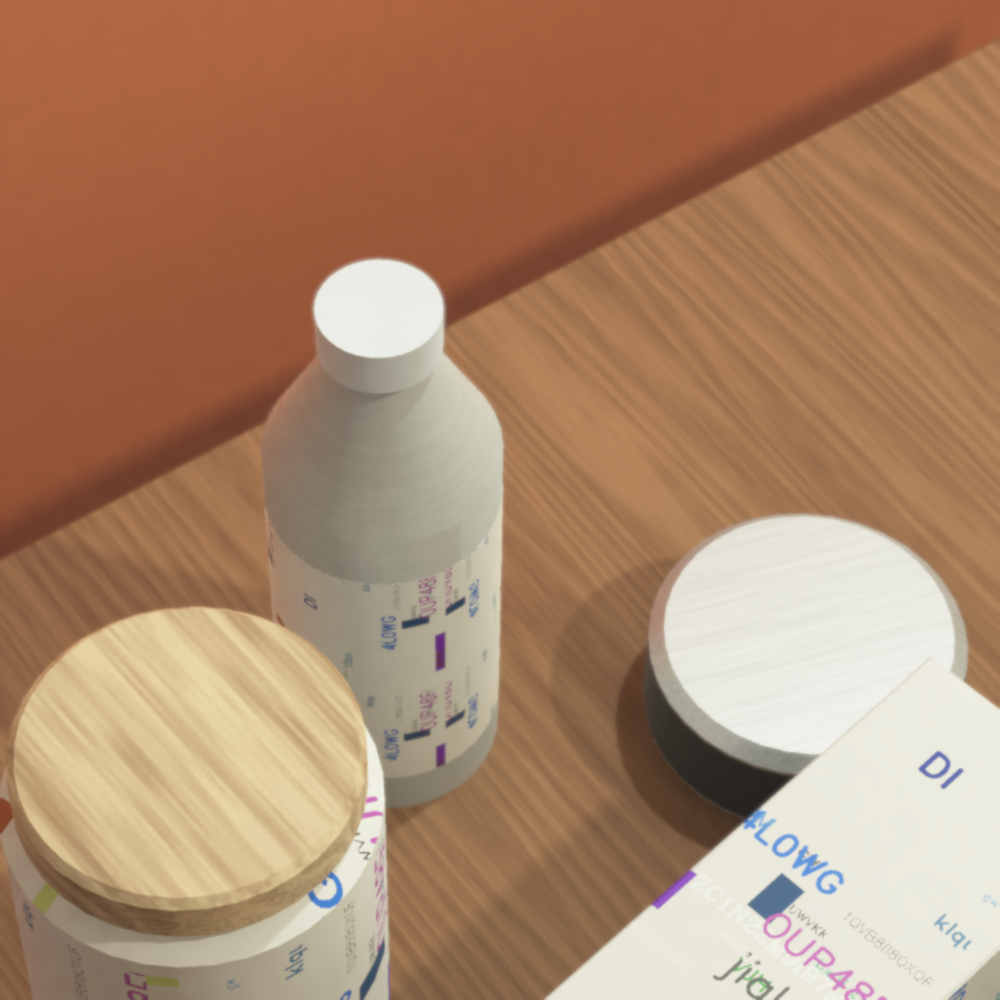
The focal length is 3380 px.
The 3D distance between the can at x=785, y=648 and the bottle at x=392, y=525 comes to 5 inches.
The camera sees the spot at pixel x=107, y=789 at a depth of 29 inches.
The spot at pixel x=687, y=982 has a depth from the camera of 30 inches.
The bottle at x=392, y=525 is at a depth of 32 inches.
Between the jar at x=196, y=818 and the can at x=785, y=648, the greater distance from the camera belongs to the can.
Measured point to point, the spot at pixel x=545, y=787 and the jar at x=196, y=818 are 8 inches apart.
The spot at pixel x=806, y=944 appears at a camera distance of 31 inches.
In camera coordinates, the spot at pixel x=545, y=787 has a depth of 36 inches.
